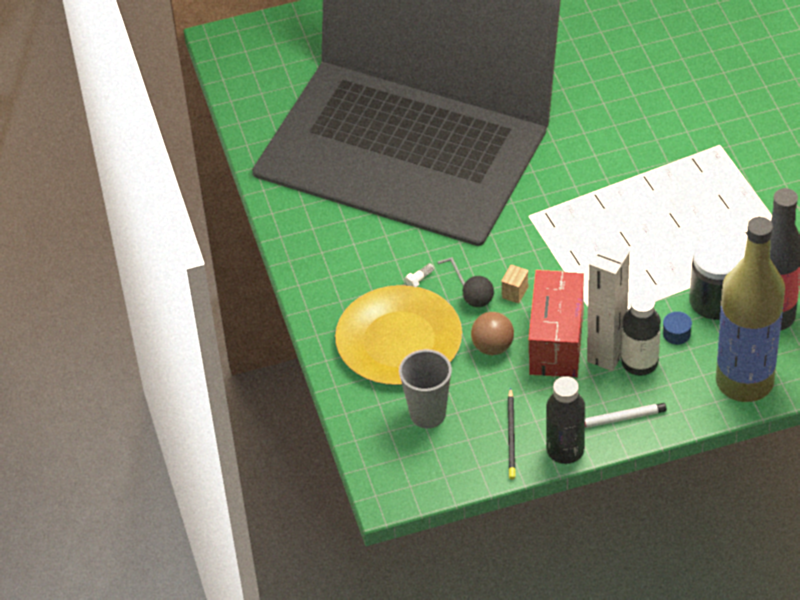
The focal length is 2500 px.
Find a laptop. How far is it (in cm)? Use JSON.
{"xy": [421, 110], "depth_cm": 354.9}
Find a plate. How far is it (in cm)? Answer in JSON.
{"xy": [395, 330], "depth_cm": 330.6}
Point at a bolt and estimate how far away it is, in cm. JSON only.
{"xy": [418, 275], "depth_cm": 335.1}
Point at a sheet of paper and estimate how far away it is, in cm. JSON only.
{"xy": [654, 221], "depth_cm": 341.1}
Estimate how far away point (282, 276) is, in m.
3.380
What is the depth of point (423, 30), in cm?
351.0
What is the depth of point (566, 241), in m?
3.396
